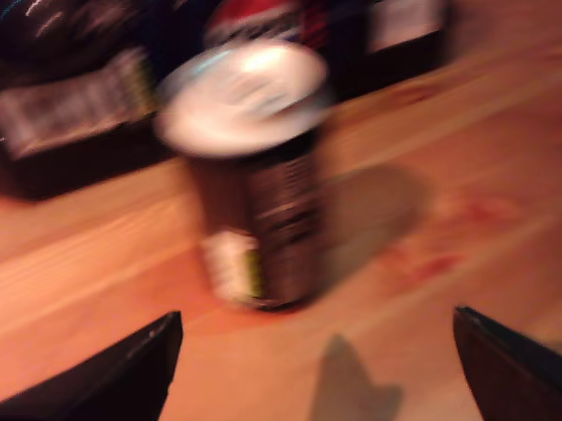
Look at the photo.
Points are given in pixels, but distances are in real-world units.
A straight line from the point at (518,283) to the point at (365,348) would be 9cm long.
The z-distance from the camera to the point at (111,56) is 27cm.
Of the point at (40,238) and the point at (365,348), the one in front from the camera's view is the point at (365,348).
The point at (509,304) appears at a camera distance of 23cm.
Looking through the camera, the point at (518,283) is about 24cm away.
